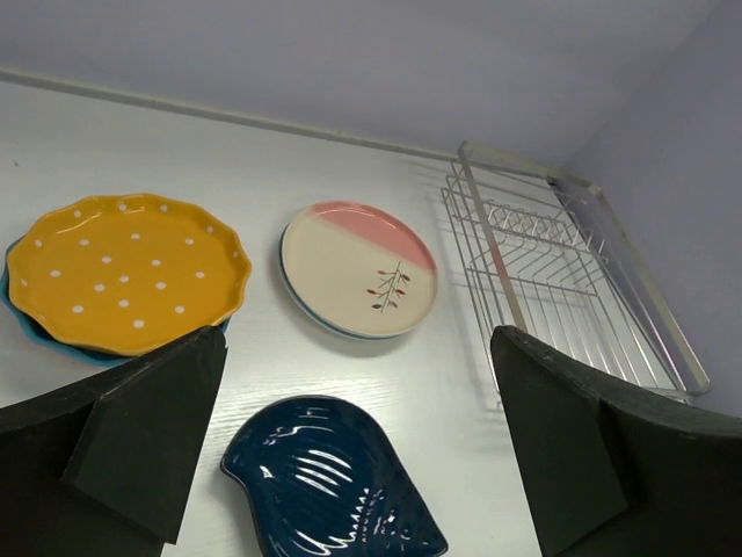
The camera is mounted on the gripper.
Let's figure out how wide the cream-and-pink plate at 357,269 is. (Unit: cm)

~20.3 cm

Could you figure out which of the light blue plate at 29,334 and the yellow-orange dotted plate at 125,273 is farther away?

the yellow-orange dotted plate

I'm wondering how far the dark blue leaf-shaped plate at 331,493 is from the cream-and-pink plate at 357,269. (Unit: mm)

~267 mm

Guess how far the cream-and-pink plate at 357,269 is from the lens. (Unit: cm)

~56.7 cm

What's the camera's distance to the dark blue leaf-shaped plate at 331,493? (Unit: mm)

~392 mm

